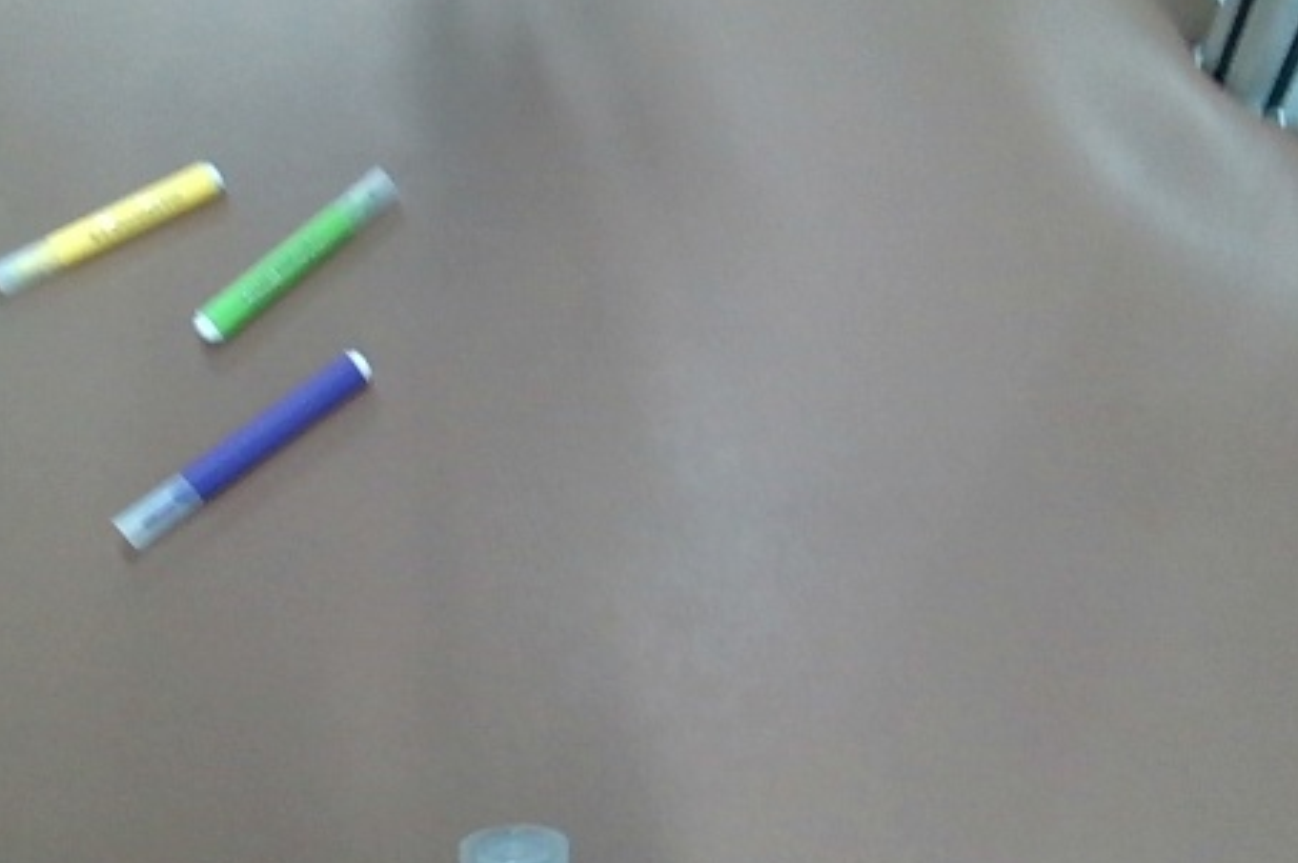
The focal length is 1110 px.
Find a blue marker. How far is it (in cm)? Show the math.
Location: (344, 378)
Edges: (126, 536), (365, 360)
Span in pixels = sqrt((365 - 126)^2 + (536 - 360)^2) = 297 px
Actual span ≈ 13.0 cm
Depth = focal length * actual span / span in pixels = 1110 * 13.0 / 297 = 48.6 cm
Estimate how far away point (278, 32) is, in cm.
70.1
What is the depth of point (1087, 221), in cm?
51.5
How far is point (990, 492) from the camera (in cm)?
43.6
